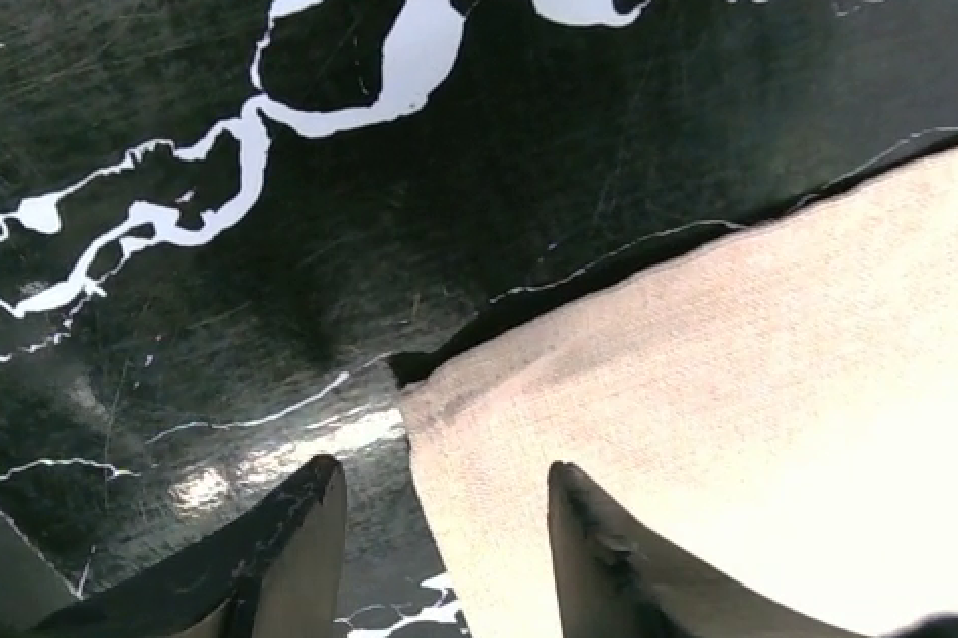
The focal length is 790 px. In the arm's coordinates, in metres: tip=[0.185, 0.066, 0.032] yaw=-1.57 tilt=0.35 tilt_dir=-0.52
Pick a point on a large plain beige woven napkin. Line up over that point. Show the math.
Large plain beige woven napkin: at (846, 400)
Spot straight below the gripper: (431, 405)
Gap right in the image ~ 0.100 m
Gap up in the image ~ -0.007 m
Image right, in the arm's axes = (cos(yaw), sin(yaw)) = (cos(-1.57), sin(-1.57)) = (0.001, -1.000)
Image up, in the arm's axes = (-sin(yaw), cos(yaw)) = (1.000, 0.001)
Move = gap right * image right + gap up * image up = 0.100 * (0.001, -1.000) + (-0.007) * (1.000, 0.001) = (-0.007, -0.100) m
Goal = tip + move = (0.185, 0.066) + (-0.007, -0.100) = (0.178, -0.034) m
Length of the move = sqrt((-0.007)**2 + (-0.100)**2) = 0.100 m
Lined up before moving (within 0.02 m)? 0.100 >= 0.02, so no
